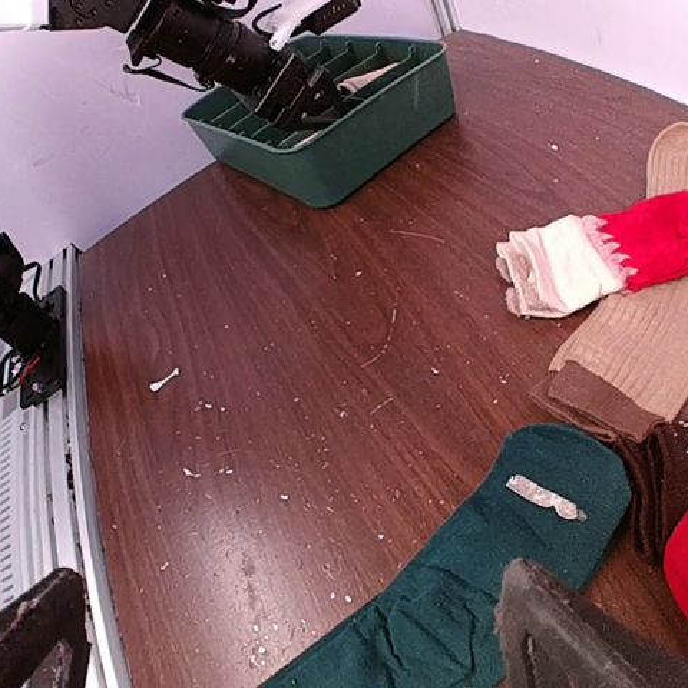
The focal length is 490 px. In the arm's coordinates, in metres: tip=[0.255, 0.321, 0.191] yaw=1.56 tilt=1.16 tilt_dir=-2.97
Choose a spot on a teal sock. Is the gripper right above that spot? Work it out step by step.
Teal sock: pixel (426, 634)
Where the gripper would land: (422, 645)
Offset right in the picture ≈ 0.002 m
Offset up in the picture ≈ 0.005 m
Picture right, in the arm's axes = (cos(yaw), sin(yaw)) = (cos(1.56), sin(1.56)) = (0.011, 1.000)
Picture up, in the arm's axes = (-sin(yaw), cos(yaw)) = (-1.000, 0.011)
Move = offset right * picture right + offset up * picture up = 0.002 * (0.011, 1.000) + 0.005 * (-1.000, 0.011) = (-0.005, 0.002) m
Target = tip + move = (0.255, 0.321) + (-0.005, 0.002) = (0.250, 0.323) m
Length of the move = sqrt((-0.005)^2 + 0.002^2) = 0.005 m
Lined up (within 0.02 m)? 0.005 < 0.02, so yes
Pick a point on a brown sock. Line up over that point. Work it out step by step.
Brown sock: pixel (622, 376)
Where the gripper would land: (422, 645)
Offset right in the picture ≈ 0.145 m
Offset up in the picture ≈ 0.123 m
Picture right, in the arm's axes = (cos(yaw), sin(yaw)) = (cos(1.56), sin(1.56)) = (0.011, 1.000)
Picture up, in the arm's axes = (-sin(yaw), cos(yaw)) = (-1.000, 0.011)
Move = offset right * picture right + offset up * picture up = 0.145 * (0.011, 1.000) + 0.123 * (-1.000, 0.011) = (-0.121, 0.146) m
Target = tip + move = (0.255, 0.321) + (-0.121, 0.146) = (0.134, 0.467) m
Length of the move = sqrt((-0.121)^2 + 0.146^2) = 0.190 m
Lined up before the move (within 0.02 m)? 0.190 >= 0.02, so no
